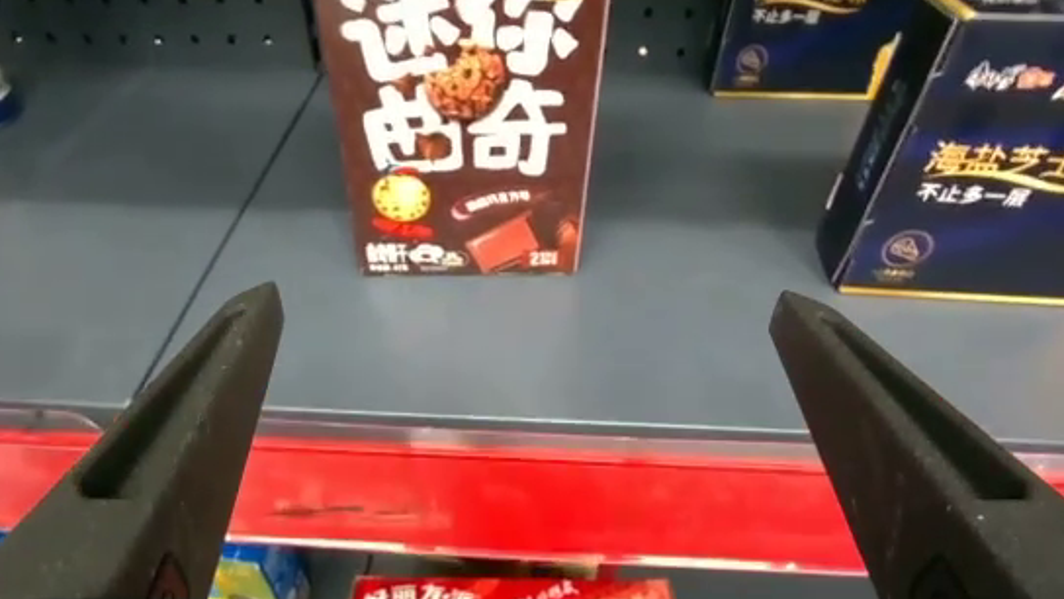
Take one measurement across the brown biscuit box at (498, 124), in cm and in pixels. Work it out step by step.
Actual span ≈ 8.7 cm
Opposite edges: (339, 124), (591, 124)
Span in pixels = 591 − 339 = 252 px
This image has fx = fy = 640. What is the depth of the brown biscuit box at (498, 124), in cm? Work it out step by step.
Distance from the camera = focal length × actual span / span in pixels = 640 × 8.7 / 252 = 22.1 cm
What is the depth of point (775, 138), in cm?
35.6
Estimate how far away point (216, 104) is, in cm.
38.4
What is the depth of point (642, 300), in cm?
25.7
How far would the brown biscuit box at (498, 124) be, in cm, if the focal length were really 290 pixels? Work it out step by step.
Distance from the camera = focal length × actual span / span in pixels = 290 × 8.7 / 252 = 10.0 cm
